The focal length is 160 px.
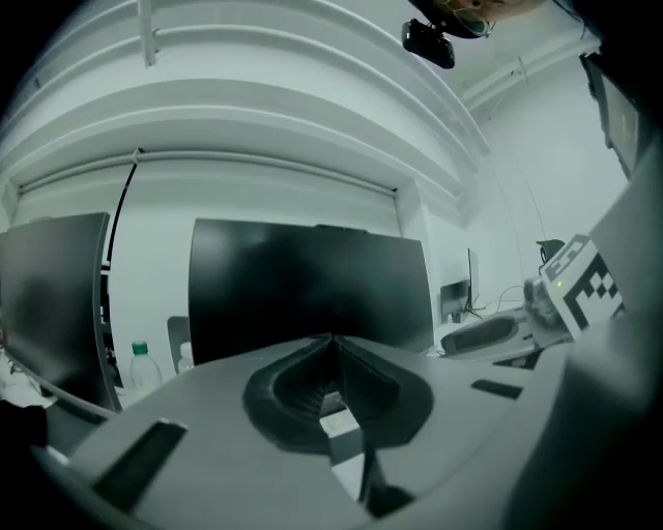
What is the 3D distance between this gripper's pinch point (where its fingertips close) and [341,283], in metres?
0.170

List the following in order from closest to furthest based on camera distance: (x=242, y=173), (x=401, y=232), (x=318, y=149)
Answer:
1. (x=242, y=173)
2. (x=318, y=149)
3. (x=401, y=232)

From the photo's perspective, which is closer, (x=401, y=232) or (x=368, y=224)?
(x=368, y=224)

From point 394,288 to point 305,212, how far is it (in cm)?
62.6

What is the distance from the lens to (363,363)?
0.074 m

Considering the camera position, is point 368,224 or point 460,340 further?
point 368,224

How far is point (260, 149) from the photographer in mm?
670

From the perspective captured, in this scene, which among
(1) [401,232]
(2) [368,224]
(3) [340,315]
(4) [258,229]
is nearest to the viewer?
(4) [258,229]

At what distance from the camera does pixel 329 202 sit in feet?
2.876

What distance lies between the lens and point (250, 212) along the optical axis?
2.181 ft

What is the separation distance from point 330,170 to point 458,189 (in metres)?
1.554

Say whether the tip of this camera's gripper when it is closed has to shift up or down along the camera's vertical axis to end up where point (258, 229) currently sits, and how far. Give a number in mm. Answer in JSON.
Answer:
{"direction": "up", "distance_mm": 107}

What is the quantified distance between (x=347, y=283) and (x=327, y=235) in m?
0.096

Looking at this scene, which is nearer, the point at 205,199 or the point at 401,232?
the point at 205,199

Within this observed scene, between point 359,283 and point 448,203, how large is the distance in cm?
162.1

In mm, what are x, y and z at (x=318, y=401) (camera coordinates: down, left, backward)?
(94, 9, -85)

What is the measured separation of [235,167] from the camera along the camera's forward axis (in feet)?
2.139

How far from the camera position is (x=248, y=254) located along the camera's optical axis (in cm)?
22.0

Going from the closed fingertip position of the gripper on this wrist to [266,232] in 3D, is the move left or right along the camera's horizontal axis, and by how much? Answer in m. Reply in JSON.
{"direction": "left", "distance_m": 0.113}

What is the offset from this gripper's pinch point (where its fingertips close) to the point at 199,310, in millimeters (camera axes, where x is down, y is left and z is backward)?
(13, 192, -64)

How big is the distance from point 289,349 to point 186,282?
69.4 cm

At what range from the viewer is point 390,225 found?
1.093 metres

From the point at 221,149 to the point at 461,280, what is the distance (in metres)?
1.969

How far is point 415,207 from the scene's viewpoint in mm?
1031

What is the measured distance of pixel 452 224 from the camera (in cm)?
124.7

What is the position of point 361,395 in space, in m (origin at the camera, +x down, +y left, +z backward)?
(0.078, -0.017, -0.074)

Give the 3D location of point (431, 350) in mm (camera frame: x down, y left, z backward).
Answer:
(245, -276, -359)
